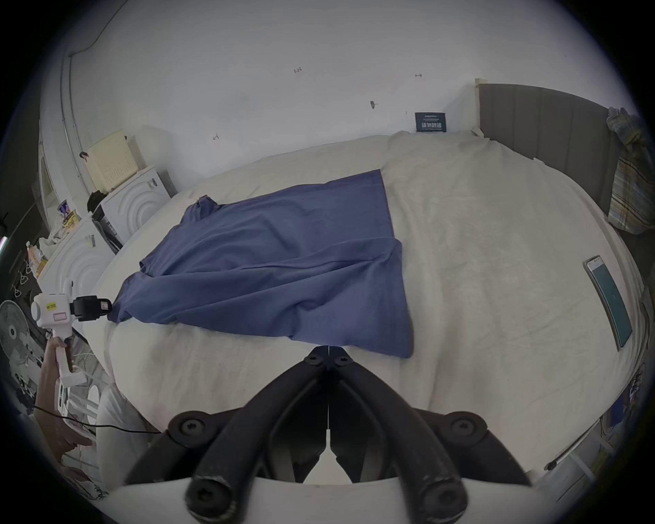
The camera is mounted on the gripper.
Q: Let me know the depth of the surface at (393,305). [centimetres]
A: Looks like 18.7cm.
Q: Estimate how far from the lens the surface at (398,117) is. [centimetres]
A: 80.7cm from the camera.
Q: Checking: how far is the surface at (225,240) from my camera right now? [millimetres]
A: The camera is 352mm from the surface at (225,240).
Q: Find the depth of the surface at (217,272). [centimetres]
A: Roughly 23.8cm from the viewpoint.
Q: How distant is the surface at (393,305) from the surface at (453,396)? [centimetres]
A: It's about 10.5cm.
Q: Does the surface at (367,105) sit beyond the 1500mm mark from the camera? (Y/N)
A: N
